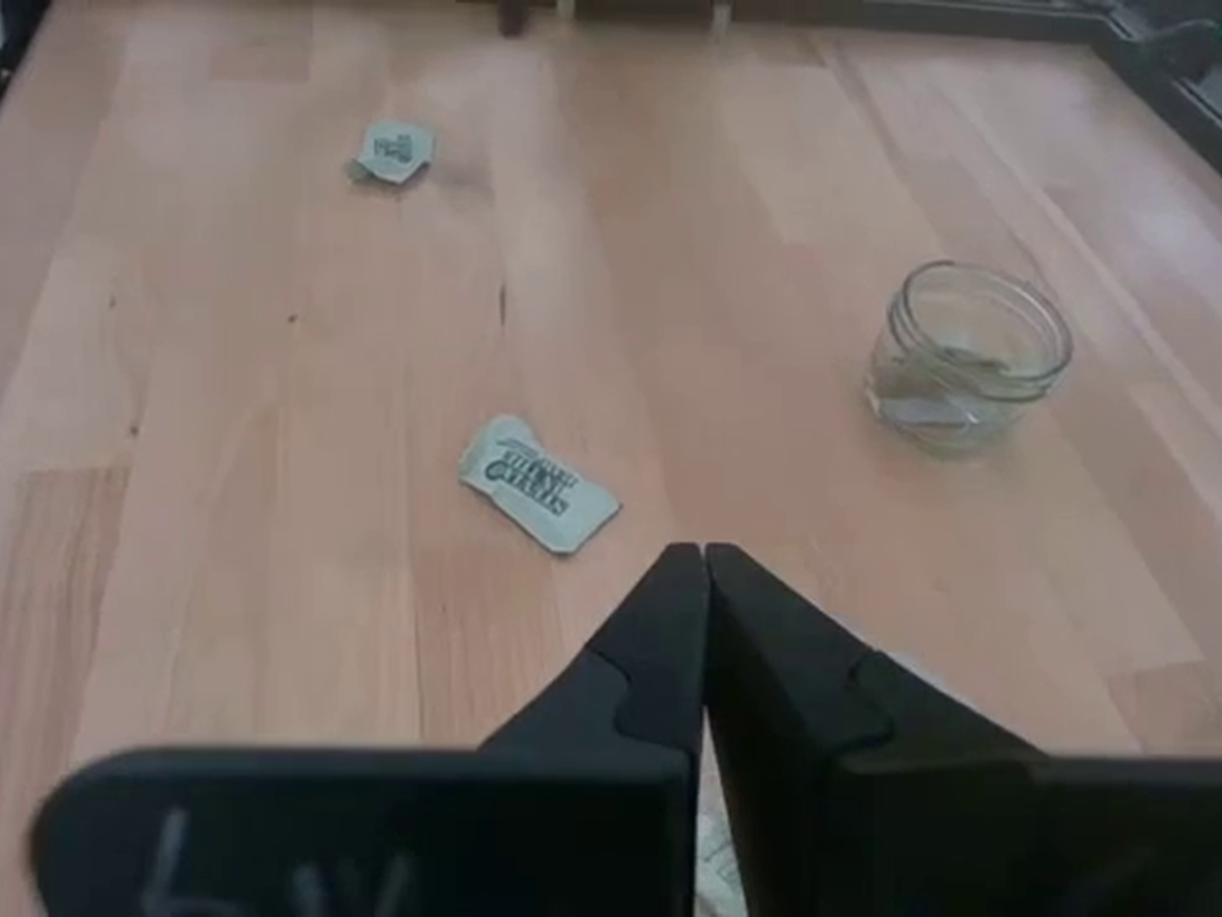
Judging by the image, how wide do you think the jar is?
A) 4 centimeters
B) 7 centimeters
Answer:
B
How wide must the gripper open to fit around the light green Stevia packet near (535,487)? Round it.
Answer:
3 centimeters.
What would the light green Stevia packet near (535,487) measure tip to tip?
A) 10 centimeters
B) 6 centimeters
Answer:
B
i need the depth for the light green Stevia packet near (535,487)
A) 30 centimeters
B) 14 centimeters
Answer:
A
